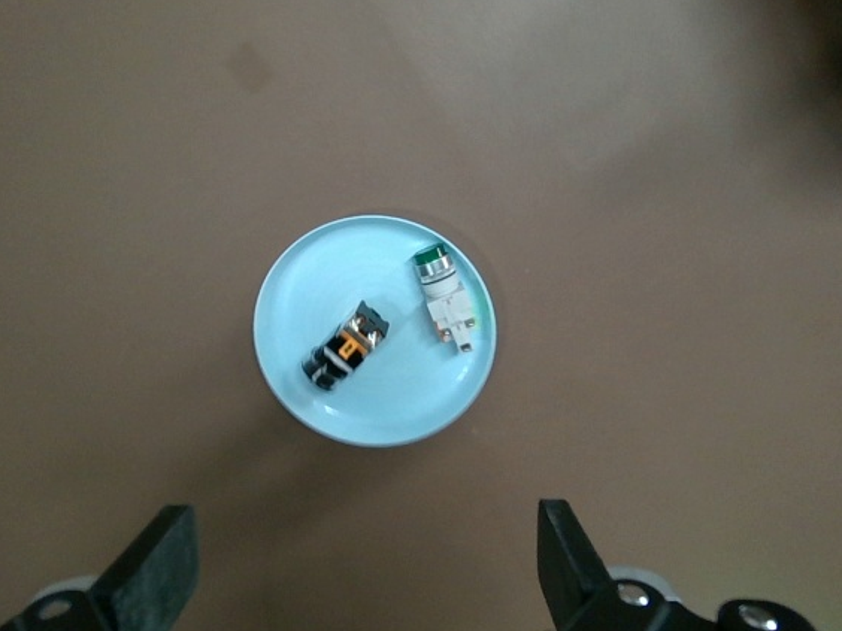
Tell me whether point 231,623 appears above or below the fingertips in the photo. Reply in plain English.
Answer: Point 231,623 appears below the fingertips in the photo.
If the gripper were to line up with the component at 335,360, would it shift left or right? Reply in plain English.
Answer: Horizontally, the component at 335,360 is offset from the gripper to the left.
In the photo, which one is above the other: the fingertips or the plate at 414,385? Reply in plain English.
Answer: In the photo, the plate at 414,385 is above the fingertips.
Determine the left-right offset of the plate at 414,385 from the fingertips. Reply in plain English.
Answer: Lining my fingers up with the plate takes a sideways move of 0.015m right.
